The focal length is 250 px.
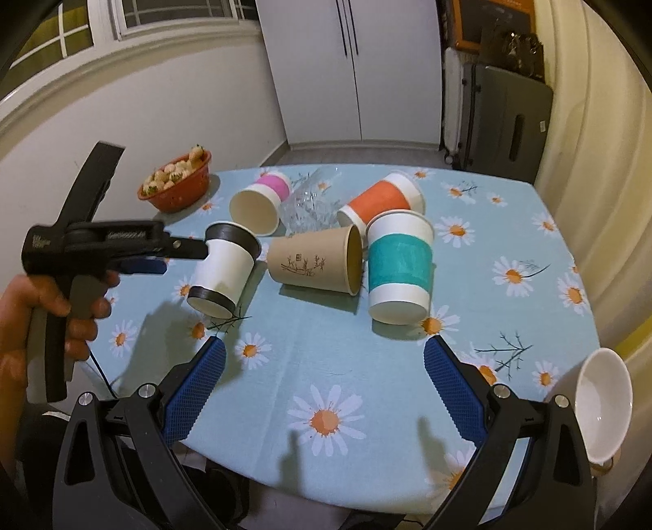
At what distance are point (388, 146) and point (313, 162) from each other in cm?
50.0

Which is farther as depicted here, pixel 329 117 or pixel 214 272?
pixel 329 117

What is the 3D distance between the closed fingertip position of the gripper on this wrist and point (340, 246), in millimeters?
111

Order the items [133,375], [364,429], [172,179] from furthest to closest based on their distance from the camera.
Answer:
[172,179], [133,375], [364,429]

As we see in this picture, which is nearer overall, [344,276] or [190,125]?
[344,276]

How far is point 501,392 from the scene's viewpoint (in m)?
0.061

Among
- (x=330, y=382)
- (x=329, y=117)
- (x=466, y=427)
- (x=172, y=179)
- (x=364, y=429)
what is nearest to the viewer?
(x=466, y=427)

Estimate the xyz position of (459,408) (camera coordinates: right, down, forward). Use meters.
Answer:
(0.050, 0.050, 0.072)

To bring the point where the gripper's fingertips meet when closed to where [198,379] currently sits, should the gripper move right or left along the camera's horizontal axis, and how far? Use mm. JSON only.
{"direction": "left", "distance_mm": 50}

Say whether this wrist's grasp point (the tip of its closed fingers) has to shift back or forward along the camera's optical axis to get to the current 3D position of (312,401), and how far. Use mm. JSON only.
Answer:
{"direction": "forward", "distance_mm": 68}

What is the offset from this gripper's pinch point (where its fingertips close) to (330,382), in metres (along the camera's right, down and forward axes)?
(0.006, 0.062, 0.078)

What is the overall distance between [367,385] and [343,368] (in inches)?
1.06

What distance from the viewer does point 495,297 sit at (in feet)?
0.751

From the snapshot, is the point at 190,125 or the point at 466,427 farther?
the point at 190,125

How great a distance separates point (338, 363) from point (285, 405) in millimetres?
62

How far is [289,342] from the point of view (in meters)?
0.239

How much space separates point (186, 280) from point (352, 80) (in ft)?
4.703

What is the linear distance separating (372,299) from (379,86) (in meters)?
1.451

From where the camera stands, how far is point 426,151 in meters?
1.372

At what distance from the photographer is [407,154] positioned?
135.6cm

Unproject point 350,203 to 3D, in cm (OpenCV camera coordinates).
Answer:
(3.3, -7.9, 28.5)

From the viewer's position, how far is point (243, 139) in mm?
1150

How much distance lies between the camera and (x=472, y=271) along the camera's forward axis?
0.256m

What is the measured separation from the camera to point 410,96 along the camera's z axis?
1126mm

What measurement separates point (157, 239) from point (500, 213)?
1.416 ft

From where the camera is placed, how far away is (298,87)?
1232mm

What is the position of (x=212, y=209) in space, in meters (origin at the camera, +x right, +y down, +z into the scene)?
(-0.209, -0.116, 0.433)
